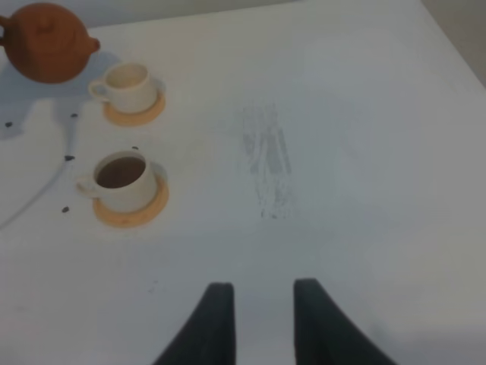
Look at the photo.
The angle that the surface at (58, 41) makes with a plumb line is 33°.
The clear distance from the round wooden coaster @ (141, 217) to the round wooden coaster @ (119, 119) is 9.4 cm.
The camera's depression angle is 48°.
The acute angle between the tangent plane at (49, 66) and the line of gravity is 5°.
